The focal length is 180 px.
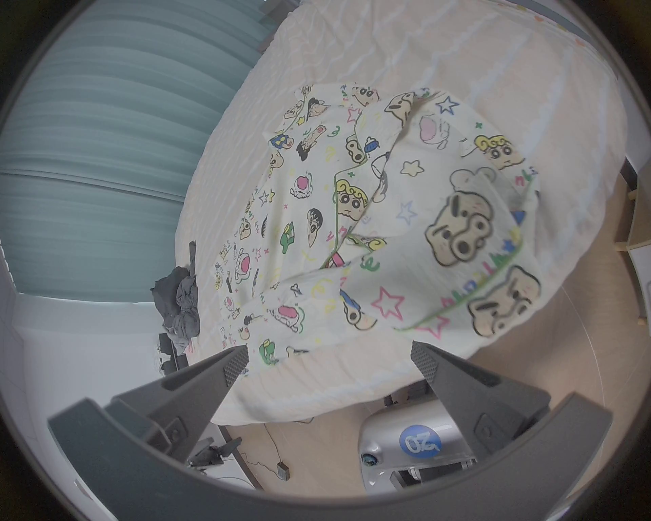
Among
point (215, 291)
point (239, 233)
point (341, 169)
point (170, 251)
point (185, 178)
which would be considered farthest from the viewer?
point (170, 251)

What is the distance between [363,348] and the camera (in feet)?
0.580

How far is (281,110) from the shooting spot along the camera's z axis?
1.085 ft

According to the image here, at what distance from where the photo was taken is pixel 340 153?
20.0 centimetres

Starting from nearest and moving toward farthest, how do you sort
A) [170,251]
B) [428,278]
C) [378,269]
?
[428,278] → [378,269] → [170,251]

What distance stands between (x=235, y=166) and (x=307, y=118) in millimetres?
322

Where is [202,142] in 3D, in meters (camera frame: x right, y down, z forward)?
(-0.980, -0.939, 1.061)

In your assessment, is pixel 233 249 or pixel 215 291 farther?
pixel 215 291

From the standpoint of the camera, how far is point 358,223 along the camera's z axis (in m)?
0.187

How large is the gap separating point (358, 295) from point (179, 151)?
5.569 feet

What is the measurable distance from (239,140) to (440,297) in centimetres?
67.0

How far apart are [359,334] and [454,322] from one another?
0.307ft

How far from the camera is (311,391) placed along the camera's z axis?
0.730 feet

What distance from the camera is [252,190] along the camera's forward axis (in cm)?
36.0

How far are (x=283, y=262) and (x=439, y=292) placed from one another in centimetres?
21.4

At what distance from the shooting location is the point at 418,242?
0.115m

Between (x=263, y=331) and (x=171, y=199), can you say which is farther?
(x=171, y=199)

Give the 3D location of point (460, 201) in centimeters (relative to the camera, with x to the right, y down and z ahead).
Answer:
(8.6, -3.7, 9.1)

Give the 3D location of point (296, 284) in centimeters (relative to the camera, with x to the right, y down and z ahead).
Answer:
(-3.3, 2.7, 19.9)

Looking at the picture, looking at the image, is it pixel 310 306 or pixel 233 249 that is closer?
pixel 310 306

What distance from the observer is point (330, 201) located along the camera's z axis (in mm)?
204

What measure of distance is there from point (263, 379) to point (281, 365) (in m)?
0.082

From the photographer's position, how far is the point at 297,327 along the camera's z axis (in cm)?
21.8
